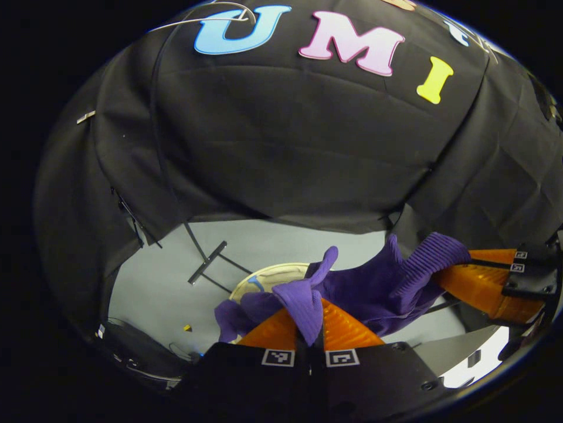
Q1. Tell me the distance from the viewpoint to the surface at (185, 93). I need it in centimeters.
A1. 45.6 centimeters

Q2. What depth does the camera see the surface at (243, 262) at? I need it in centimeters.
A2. 81.9 centimeters

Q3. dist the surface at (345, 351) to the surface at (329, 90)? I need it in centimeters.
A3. 64.0 centimeters

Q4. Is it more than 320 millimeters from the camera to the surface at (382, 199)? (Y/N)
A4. Y

